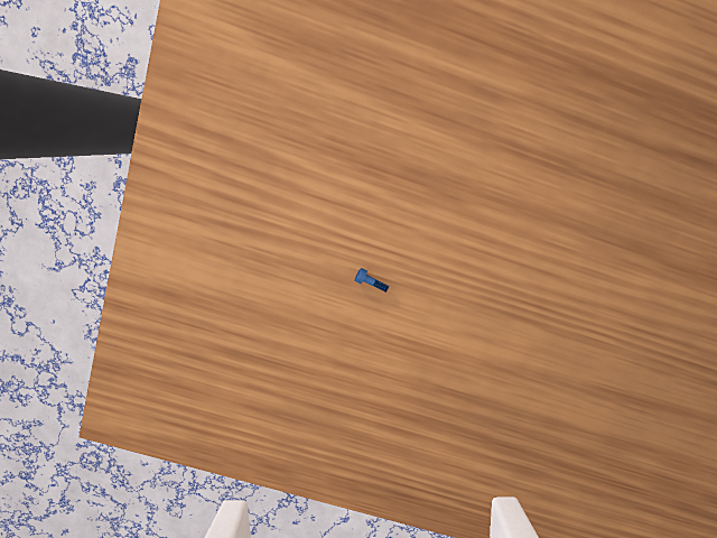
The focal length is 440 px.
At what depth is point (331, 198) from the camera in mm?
324

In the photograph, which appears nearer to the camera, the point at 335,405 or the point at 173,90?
the point at 173,90

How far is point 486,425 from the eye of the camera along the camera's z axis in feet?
1.23

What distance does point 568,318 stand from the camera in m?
0.35

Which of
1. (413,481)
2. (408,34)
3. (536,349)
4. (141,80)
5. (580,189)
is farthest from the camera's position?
(141,80)

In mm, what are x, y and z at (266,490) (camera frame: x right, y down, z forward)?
(-252, 604, 1211)

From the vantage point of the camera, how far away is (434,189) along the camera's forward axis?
12.69 inches

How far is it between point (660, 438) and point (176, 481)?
3.918ft

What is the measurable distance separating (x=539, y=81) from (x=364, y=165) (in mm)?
132

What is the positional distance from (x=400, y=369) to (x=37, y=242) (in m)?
1.03

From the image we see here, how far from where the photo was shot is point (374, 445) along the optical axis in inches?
15.01

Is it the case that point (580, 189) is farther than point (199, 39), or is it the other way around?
point (580, 189)

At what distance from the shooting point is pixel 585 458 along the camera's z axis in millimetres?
386

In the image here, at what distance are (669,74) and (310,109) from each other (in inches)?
9.67

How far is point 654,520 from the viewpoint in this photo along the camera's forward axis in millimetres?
404

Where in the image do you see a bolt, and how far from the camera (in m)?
[370, 280], 0.332 m

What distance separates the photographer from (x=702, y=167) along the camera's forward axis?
1.045ft

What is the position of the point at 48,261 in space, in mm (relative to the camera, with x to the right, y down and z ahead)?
(-722, -17, 1034)
